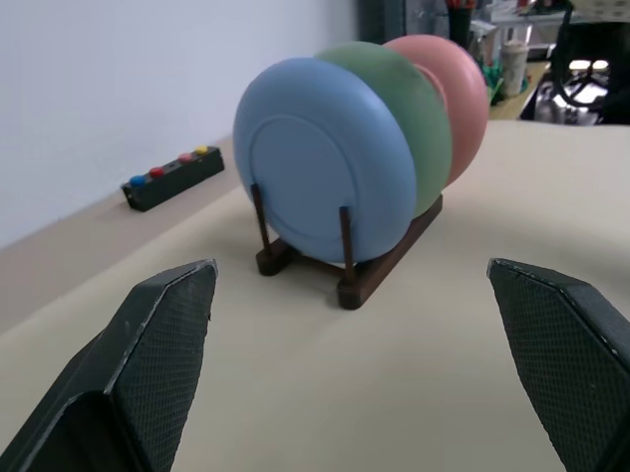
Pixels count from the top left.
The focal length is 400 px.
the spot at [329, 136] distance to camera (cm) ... 28.6
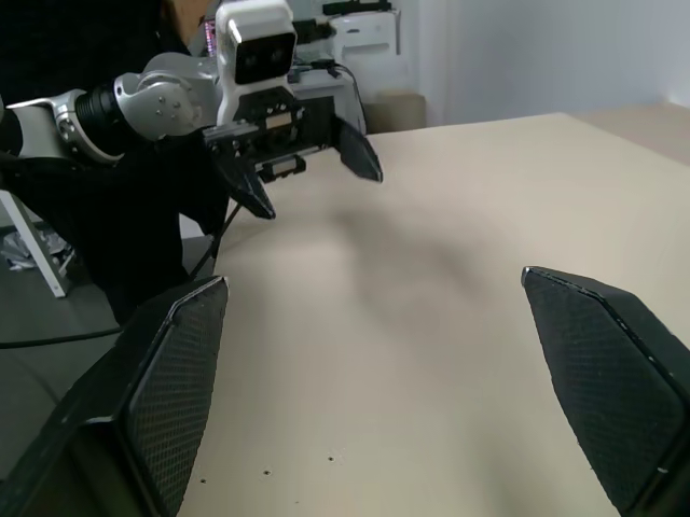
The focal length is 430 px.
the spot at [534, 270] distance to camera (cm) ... 9.8
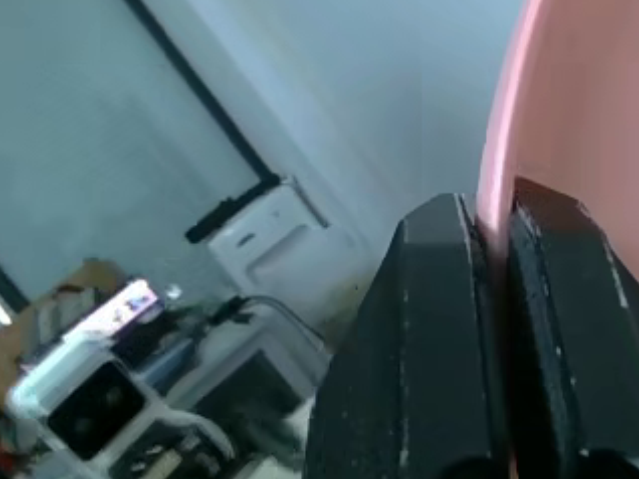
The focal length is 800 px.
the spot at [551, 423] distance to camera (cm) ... 6.4
